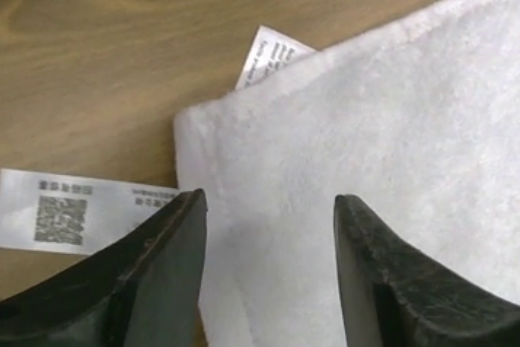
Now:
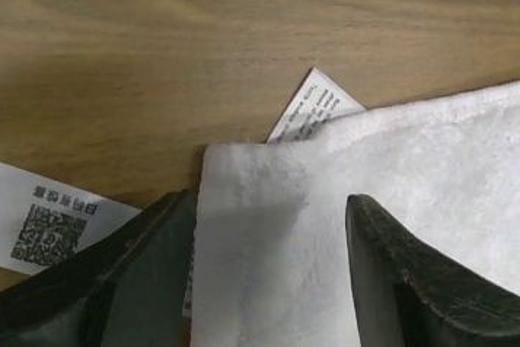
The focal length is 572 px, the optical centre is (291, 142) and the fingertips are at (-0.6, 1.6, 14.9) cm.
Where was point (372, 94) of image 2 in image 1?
[321, 35]
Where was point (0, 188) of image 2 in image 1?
[13, 189]
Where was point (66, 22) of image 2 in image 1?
[38, 39]
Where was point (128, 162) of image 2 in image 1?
[112, 141]
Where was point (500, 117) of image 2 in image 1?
[455, 25]
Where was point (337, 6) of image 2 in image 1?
out of view
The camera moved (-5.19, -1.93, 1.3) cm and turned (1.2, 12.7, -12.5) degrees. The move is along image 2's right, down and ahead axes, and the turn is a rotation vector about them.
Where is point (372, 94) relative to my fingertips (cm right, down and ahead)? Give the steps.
Same point in image 1: (321, 35)
Lens distortion: small
With the camera's turn undone = (321, 35) rotated by (-1.2, -12.7, 12.5) degrees = (216, 42)
Disparity in x = 216 − 372 = -156 px
Pixels from centre = 216 − 291 = -75 px
Depth = (focal length × move right − pixels from centre × move ahead) ÷ disparity = (572 × (-5.19) − (-75) × 1.3) ÷ (-156) = (-2968.68 − (-97.5)) ÷ (-156) = -2871.18 ÷ (-156) = 18.4 cm
Right of the camera = (x − centre x) × depth ÷ focal length = (372 − 291) × 18.4 ÷ 572 = 2.6 cm
Down from the camera = (y − centre y) × depth ÷ focal length = (94 − 142) × 18.4 ÷ 572 = -1.5 cm
Offset = (right, down, depth) − fingertips = (2.6, -1.5, 18.4) − (-0.6, 1.6, 14.9) = (3.2, -3.1, 3.5) cm
Between the fingers? no
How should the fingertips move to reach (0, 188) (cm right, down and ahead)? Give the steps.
Same point in image 1: (13, 189)
Lens distortion: small
With the camera's turn undone = (13, 189) rotated by (-1.2, -12.7, 12.5) degrees = (-171, 123)
Disparity in x = -171 − 0 = -171 px
Pixels from centre = -171 − 291 = -462 px
Depth = (focal length × move right − pixels from centre × move ahead) ÷ disparity = (572 × (-5.19) − (-462) × 1.3) ÷ (-171) = (-2968.68 − (-600.6)) ÷ (-171) = -2368.08 ÷ (-171) = 13.8 cm
Right of the camera = (x − centre x) × depth ÷ focal length = (0 − 291) × 13.8 ÷ 572 = -7.0 cm
Down from the camera = (y − centre y) × depth ÷ focal length = (188 − 142) × 13.8 ÷ 572 = 1.1 cm
Offset = (right, down, depth) − fingertips = (-7.0, 1.1, 13.8) − (-0.6, 1.6, 14.9) = (-6.4, -0.5, -1.1) cm
Between the fingers? no
